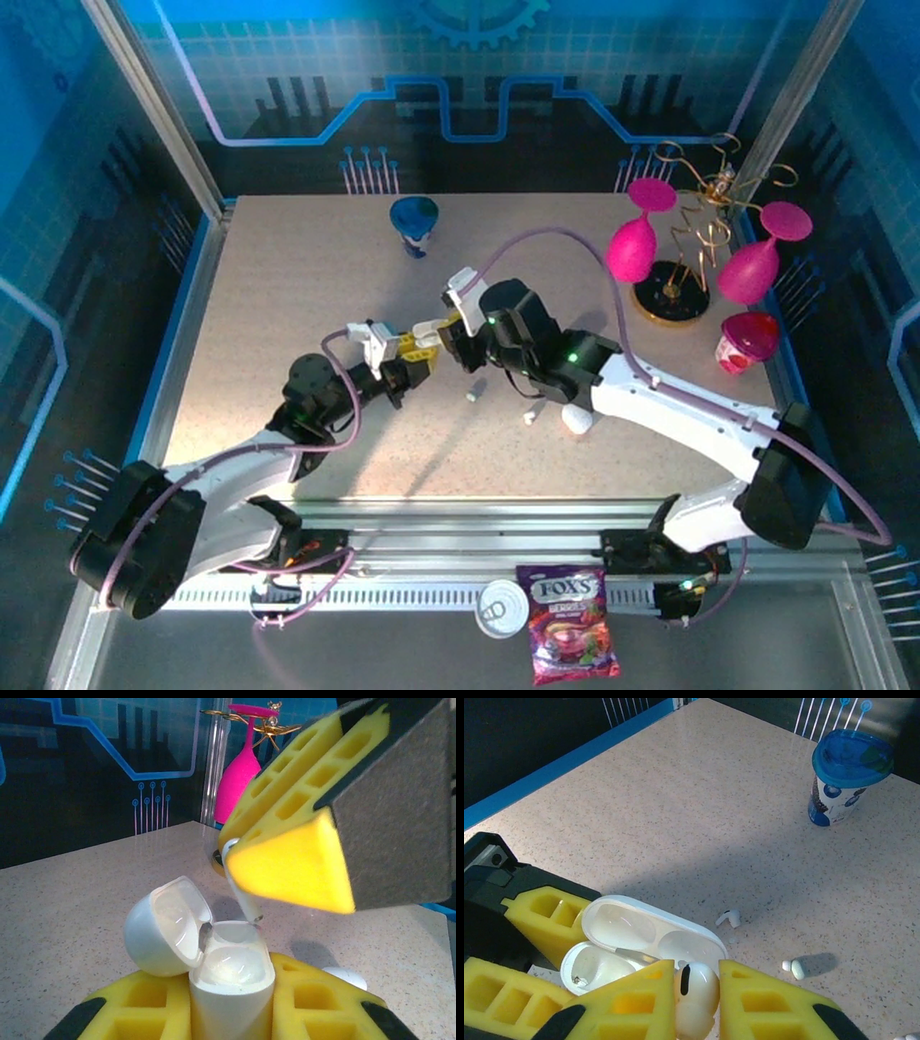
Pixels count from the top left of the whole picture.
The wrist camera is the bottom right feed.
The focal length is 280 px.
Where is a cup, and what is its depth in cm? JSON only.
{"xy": [849, 776], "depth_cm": 34.2}
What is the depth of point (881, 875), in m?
0.374
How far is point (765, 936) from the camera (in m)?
0.339
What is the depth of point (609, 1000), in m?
0.066
